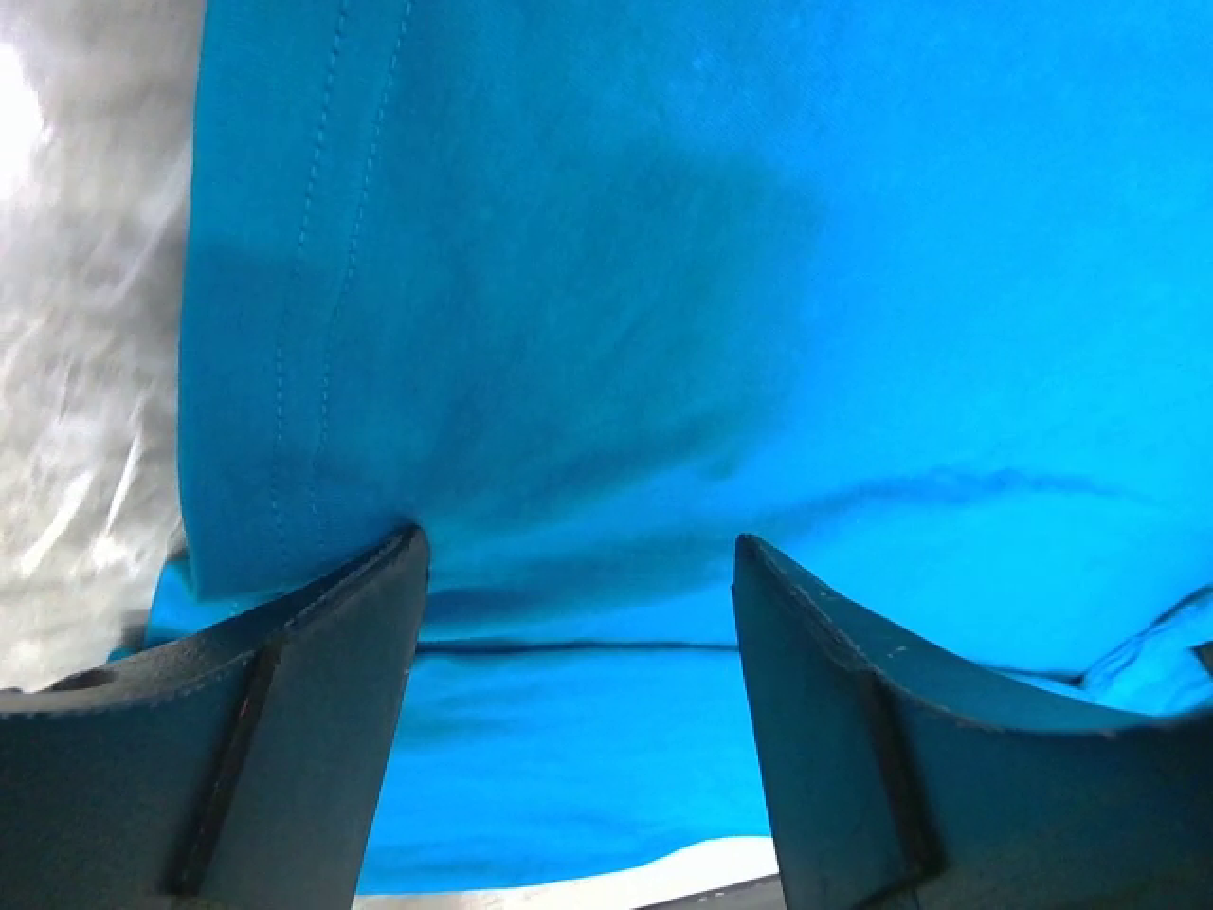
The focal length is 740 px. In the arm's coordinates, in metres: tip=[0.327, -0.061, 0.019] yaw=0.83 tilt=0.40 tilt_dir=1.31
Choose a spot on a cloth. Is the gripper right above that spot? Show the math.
Cloth: pixel (596, 292)
Spot straight below the gripper: (560, 517)
Offset right in the image ≈ 0.009 m
Offset up in the image ≈ 0.049 m
Image right, in the arm's axes = (cos(yaw), sin(yaw)) = (cos(0.83), sin(0.83)) = (0.675, 0.738)
Image up, in the arm's axes = (-sin(yaw), cos(yaw)) = (-0.738, 0.675)
Move = offset right × image right + offset up × image up = 0.009 × (0.675, 0.738) + 0.049 × (-0.738, 0.675) = (-0.030, 0.040) m
Target = tip + move = (0.327, -0.061) + (-0.030, 0.040) = (0.297, -0.021) m
Length of the move = √((-0.030)² + 0.040²) = 0.050 m
Lined up (within 0.02 m)? 0.050 ≥ 0.02, so no
